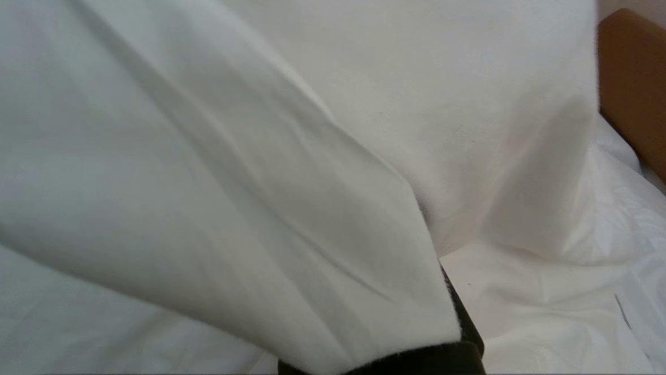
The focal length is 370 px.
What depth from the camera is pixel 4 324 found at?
222 millimetres

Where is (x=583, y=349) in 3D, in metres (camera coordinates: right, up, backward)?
(0.258, -0.167, -0.374)

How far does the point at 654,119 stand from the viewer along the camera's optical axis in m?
0.880

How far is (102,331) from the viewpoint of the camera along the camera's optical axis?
24.2cm

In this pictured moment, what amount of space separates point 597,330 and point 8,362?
0.518 m

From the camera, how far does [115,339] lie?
0.244 meters

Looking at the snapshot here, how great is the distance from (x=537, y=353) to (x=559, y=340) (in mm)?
41

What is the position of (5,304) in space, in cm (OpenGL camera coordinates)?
(-20.3, -7.2, -22.4)

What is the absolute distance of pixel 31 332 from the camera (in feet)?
0.741

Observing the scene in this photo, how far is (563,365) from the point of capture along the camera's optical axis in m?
0.353

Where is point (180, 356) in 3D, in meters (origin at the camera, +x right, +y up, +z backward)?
(-0.109, -0.120, -0.258)

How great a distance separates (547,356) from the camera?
0.352m

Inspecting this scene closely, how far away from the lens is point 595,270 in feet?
1.614

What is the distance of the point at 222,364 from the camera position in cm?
26.8

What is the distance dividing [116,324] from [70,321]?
2.7cm
